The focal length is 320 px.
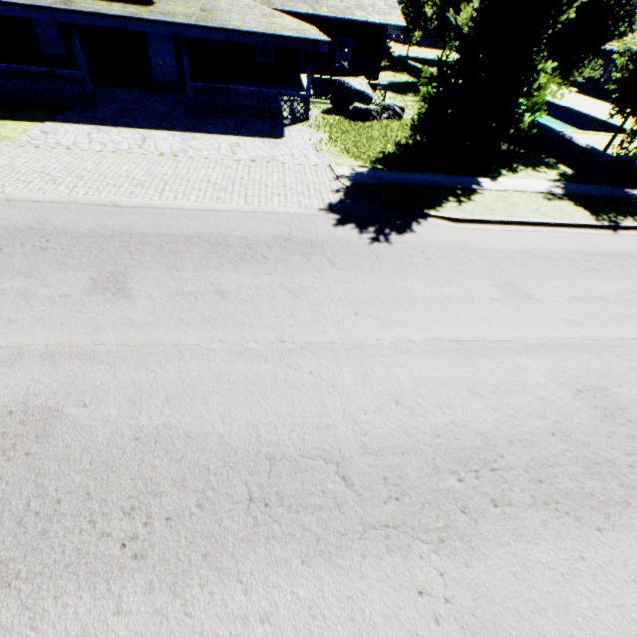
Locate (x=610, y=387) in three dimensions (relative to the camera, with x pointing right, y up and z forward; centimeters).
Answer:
(473, -112, 516)

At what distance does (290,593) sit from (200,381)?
105 inches

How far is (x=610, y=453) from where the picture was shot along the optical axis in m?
4.34

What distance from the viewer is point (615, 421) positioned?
4711mm

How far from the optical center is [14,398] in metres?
4.07

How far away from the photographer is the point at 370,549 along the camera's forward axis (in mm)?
3303

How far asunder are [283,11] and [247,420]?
75.4ft

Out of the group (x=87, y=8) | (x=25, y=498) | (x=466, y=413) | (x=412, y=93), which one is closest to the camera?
(x=25, y=498)

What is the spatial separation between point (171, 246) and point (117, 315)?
210 centimetres

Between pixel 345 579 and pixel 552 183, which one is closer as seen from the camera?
pixel 345 579

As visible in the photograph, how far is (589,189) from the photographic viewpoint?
38.1ft

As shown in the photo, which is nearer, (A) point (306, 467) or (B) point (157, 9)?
(A) point (306, 467)

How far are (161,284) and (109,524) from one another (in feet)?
12.7

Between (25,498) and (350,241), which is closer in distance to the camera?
(25,498)

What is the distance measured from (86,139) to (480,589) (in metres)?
14.7

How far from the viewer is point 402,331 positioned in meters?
5.59

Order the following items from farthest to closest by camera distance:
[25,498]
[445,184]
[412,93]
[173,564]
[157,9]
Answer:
1. [412,93]
2. [157,9]
3. [445,184]
4. [25,498]
5. [173,564]

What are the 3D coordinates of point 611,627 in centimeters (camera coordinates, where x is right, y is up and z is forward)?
(281, -296, 305)

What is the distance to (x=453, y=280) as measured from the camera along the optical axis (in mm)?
6855

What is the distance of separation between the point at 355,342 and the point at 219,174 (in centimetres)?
721

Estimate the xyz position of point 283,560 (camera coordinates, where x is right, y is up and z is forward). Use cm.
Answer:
(-35, -241, 317)

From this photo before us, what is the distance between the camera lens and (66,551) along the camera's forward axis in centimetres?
305

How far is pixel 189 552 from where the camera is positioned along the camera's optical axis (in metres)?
3.14
